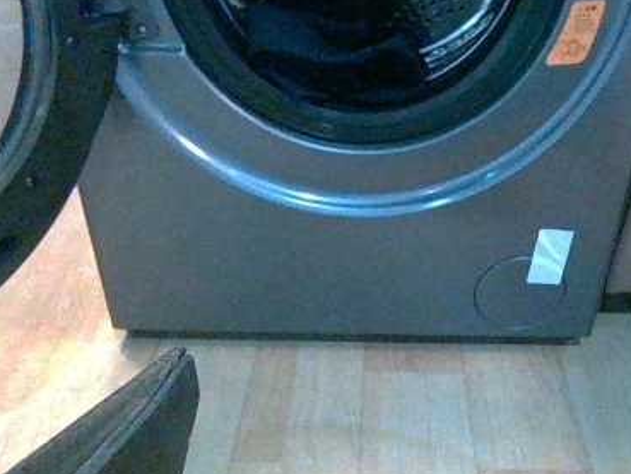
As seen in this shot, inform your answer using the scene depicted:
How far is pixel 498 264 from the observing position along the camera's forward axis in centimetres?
80.9

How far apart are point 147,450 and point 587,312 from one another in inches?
33.15

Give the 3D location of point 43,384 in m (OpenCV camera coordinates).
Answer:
(-0.327, 0.180, 0.874)

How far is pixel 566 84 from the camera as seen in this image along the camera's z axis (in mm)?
662

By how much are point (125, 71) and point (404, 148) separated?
0.29 metres

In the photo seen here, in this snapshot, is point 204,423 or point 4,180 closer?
point 4,180

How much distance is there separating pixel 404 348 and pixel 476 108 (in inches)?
13.96

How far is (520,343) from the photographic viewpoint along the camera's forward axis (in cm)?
90.7

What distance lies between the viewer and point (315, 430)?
0.80m

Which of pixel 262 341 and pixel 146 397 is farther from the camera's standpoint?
pixel 262 341

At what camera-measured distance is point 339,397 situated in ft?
2.75

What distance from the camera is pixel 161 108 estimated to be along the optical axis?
2.365 feet

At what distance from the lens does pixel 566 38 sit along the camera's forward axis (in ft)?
2.09

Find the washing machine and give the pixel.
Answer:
(356, 257)

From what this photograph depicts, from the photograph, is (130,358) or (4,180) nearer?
(4,180)

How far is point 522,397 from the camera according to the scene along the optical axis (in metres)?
0.83

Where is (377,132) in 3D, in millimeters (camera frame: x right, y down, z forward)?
(67, -111, 729)

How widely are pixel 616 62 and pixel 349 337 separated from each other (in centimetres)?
48.4
